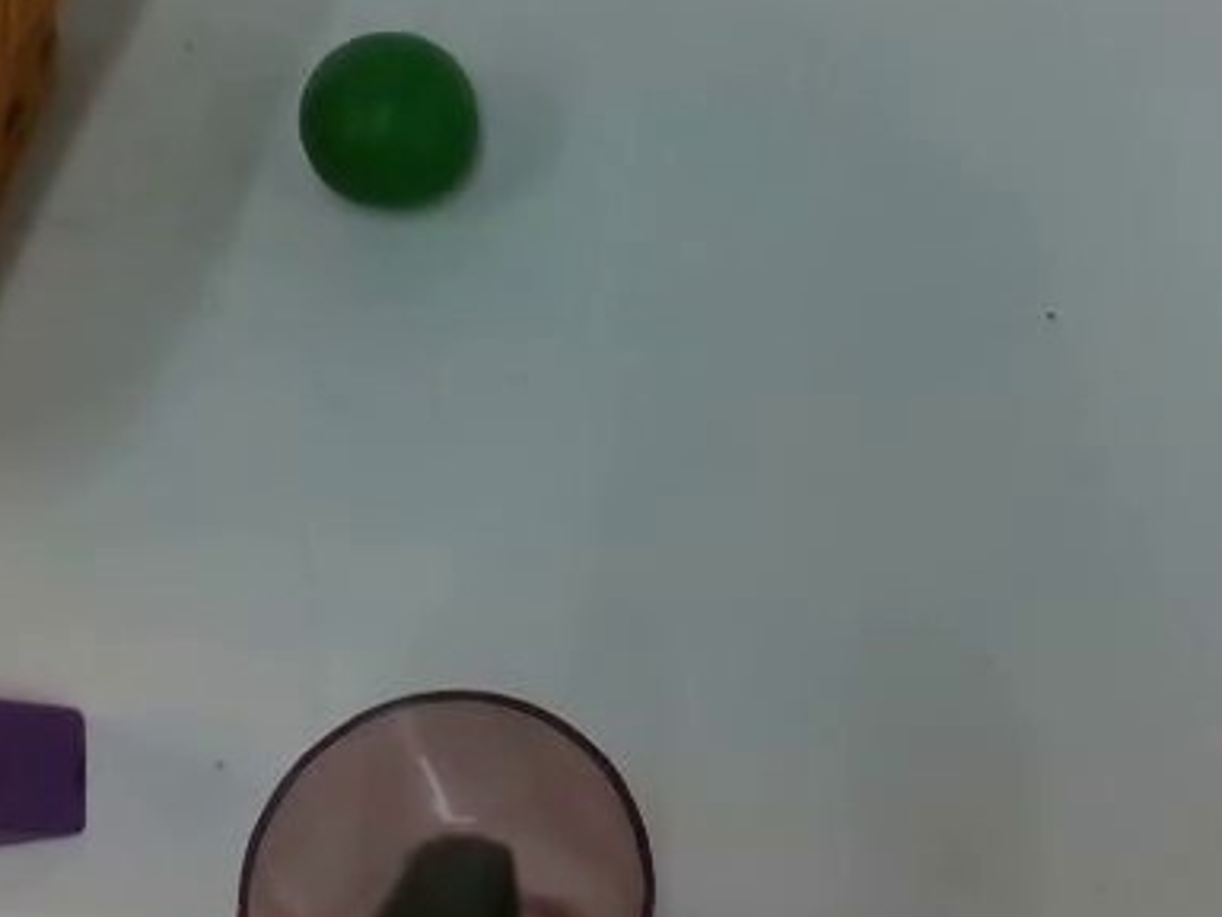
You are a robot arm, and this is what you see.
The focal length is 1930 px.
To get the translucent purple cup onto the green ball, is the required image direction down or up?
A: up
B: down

A: up

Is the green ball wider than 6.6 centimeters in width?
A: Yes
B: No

B: No

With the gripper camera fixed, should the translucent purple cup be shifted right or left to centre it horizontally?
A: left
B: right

B: right

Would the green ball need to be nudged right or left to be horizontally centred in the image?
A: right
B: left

A: right

